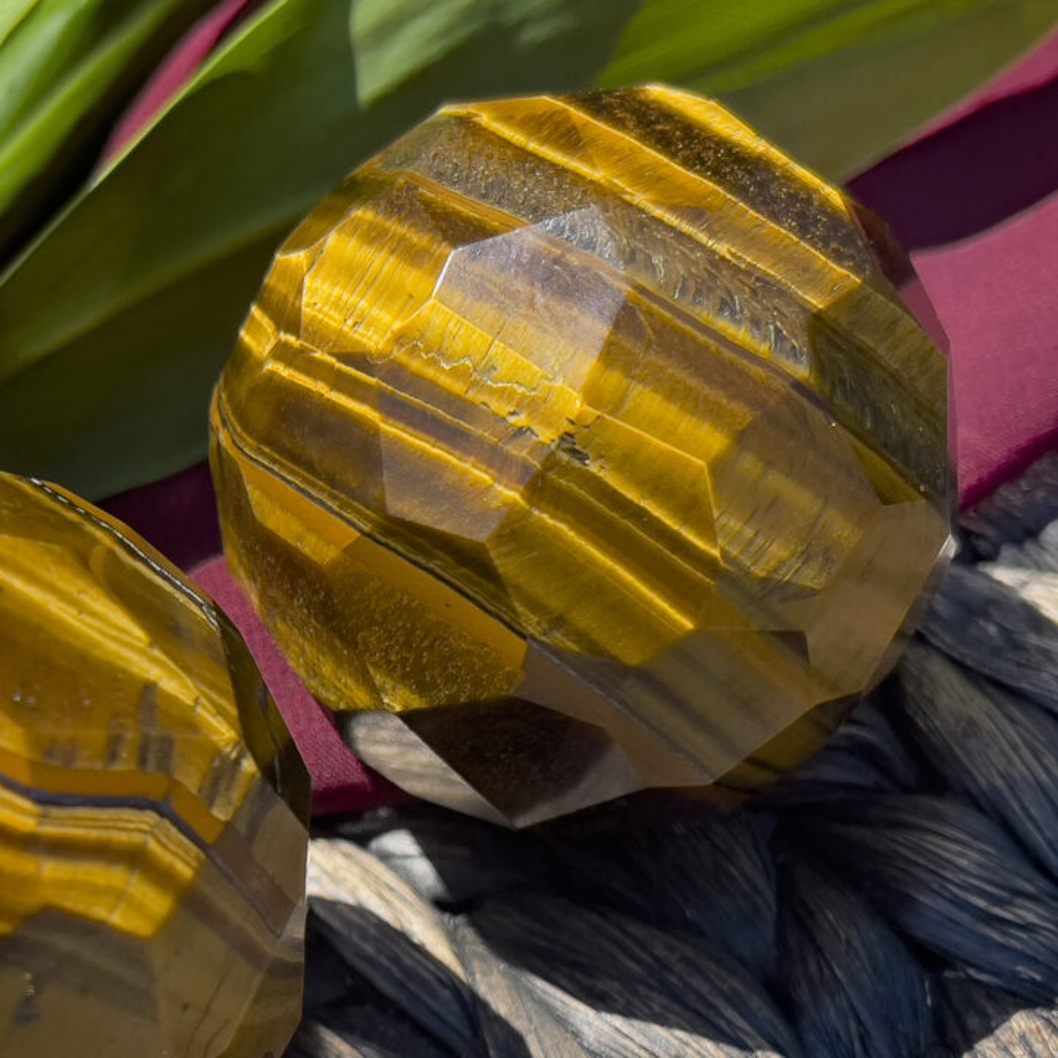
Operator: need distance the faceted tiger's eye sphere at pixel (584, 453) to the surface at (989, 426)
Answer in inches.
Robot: I get 1.9 in.
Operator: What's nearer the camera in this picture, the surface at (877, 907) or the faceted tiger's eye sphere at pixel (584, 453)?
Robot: Pretty sure it's the faceted tiger's eye sphere at pixel (584, 453).
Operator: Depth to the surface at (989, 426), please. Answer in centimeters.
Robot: Depth: 18.0 cm.
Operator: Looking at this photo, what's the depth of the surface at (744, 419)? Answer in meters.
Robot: About 0.146 m from the camera.
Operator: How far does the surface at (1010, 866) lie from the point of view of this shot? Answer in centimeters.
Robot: 16.5 cm or so.
